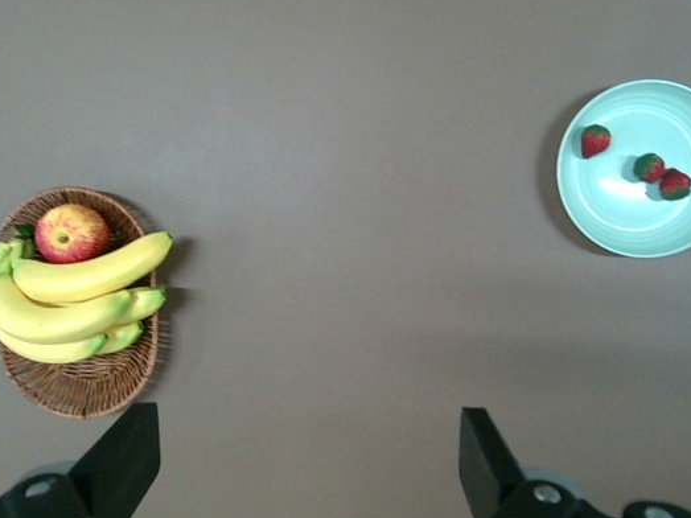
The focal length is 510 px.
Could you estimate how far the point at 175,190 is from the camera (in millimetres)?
623

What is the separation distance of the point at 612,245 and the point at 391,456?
0.36 metres

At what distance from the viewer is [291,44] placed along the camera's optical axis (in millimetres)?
600

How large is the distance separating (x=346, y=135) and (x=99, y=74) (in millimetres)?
314

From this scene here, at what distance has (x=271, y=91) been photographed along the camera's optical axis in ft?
1.99

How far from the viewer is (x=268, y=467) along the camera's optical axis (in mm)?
644

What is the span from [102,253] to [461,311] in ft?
1.40

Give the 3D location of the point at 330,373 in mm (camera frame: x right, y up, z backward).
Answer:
(-18, -139, -630)

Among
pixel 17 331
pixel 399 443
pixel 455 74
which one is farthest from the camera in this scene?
pixel 399 443

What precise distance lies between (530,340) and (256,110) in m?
0.43

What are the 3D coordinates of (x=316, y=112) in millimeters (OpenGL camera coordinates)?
(-35, 174, -605)

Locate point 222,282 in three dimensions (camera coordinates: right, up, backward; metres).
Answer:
(-0.151, -0.028, -0.629)

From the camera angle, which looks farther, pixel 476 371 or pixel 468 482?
pixel 476 371

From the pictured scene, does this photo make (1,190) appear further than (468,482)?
Yes

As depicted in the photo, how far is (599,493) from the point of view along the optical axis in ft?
2.04

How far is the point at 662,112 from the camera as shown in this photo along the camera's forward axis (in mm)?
577

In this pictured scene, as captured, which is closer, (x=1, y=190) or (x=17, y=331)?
(x=17, y=331)

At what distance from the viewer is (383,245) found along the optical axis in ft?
2.02

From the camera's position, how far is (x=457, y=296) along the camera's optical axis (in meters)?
0.61

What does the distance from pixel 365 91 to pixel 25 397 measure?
549 millimetres

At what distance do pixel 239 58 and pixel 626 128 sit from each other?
46.0 cm

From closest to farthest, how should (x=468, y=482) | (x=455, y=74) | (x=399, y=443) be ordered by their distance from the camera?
(x=468, y=482) < (x=455, y=74) < (x=399, y=443)

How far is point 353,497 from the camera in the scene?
0.64m
